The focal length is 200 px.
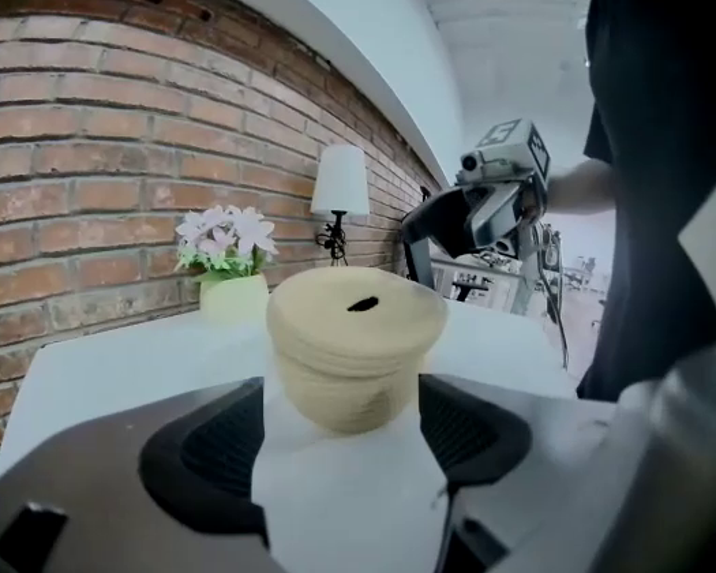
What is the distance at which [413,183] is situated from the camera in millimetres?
1246

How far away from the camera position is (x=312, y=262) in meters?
0.612

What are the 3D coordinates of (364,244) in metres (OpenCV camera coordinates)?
(0.030, -0.176, 0.861)

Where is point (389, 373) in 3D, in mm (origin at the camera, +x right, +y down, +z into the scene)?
(22, 60, 136)

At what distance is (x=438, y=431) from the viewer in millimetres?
70

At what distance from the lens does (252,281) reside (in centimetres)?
33.1

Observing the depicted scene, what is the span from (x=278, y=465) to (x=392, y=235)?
1.080 meters

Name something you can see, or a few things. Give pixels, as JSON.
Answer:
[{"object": "flat lid", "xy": [358, 313]}]

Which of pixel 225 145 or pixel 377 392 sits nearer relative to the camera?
pixel 377 392

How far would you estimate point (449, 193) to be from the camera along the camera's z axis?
0.744ft

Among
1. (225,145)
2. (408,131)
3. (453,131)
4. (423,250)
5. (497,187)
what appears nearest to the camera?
(497,187)

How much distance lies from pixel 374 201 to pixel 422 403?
88.2 centimetres

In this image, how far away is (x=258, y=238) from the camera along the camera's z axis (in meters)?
0.279

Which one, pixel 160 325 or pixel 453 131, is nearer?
pixel 160 325

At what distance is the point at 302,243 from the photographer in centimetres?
55.6

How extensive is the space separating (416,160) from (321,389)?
1475mm

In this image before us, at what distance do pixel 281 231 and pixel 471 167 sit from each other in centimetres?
42.9

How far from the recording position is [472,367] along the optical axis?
265 mm
